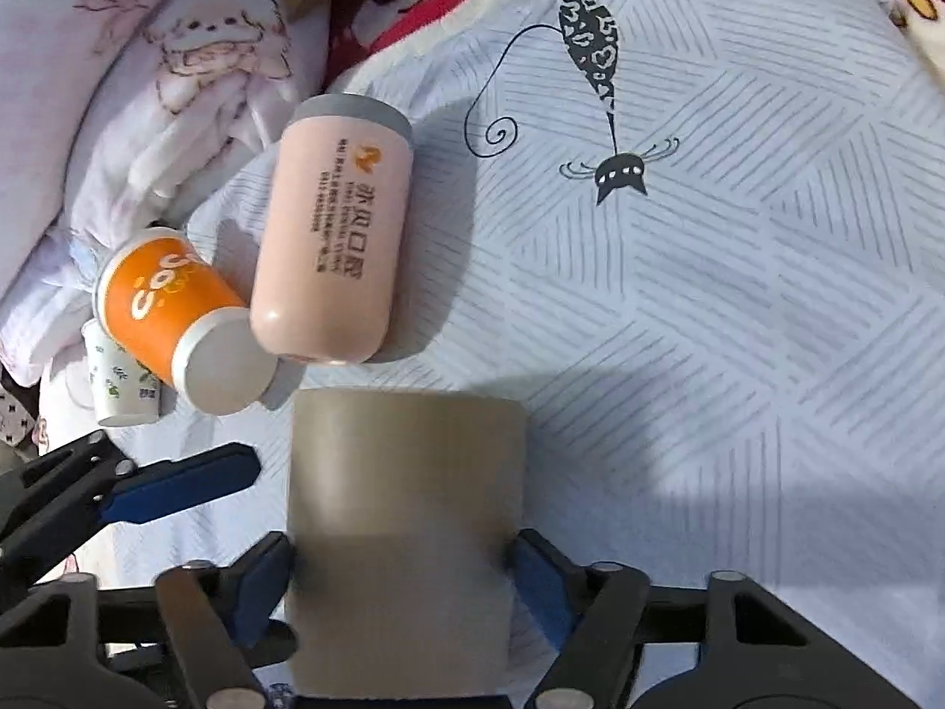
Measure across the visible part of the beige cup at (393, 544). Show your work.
Real span ~ 4.8 cm
Edges: (293, 540), (503, 550)
Span in pixels = sqrt((503 - 293)**2 + (550 - 540)**2) = 210 px
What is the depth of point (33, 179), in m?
0.332
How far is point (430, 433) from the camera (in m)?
0.117
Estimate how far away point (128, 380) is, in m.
0.386
